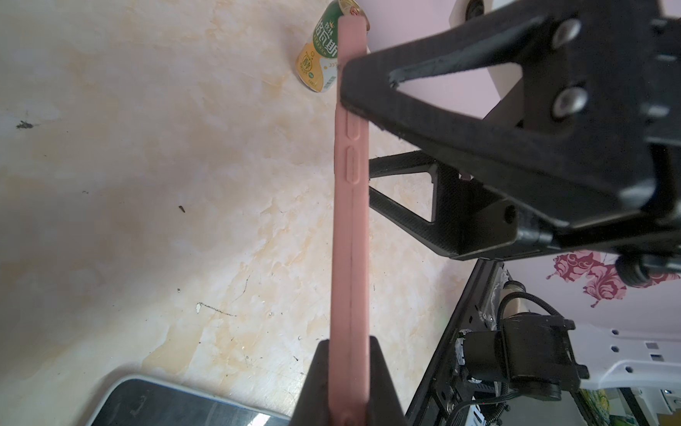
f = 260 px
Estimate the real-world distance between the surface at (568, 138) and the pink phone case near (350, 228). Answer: 61 mm
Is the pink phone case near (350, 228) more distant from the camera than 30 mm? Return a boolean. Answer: true
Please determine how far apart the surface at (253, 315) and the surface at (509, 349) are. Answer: 328 mm
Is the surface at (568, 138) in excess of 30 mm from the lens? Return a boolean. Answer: true
